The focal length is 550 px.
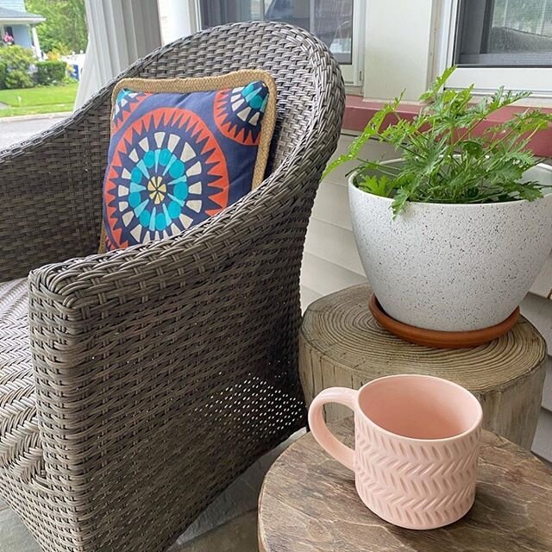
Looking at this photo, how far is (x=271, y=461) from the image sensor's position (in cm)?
133

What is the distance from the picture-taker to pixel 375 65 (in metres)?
1.29

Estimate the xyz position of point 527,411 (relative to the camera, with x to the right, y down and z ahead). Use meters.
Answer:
(0.37, 0.20, 0.81)

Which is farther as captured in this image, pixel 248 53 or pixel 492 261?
pixel 248 53

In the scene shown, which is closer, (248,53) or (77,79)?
(248,53)

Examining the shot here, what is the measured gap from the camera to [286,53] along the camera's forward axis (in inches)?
45.4

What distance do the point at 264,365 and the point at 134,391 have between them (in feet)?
1.09

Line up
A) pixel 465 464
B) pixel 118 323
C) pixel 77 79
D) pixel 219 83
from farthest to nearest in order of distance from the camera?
pixel 77 79 > pixel 219 83 > pixel 118 323 > pixel 465 464

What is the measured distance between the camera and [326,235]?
59.9 inches

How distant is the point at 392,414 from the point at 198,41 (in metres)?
1.04

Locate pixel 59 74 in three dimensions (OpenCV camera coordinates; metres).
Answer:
(-0.72, -0.67, 1.85)

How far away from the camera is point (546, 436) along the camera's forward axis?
114 cm

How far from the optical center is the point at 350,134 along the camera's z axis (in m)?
1.35

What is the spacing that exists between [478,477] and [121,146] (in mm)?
961

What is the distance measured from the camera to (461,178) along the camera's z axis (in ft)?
2.48

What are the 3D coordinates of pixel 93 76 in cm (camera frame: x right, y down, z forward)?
(-61, -67, 185)

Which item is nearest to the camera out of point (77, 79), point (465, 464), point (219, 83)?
point (465, 464)

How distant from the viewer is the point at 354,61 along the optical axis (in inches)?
53.7

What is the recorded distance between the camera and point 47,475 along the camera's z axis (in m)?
0.77

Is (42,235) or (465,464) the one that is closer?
(465,464)

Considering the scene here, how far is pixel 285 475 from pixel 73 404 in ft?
0.92

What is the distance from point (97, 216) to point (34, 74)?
2.35ft

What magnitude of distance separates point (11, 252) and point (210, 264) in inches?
28.7
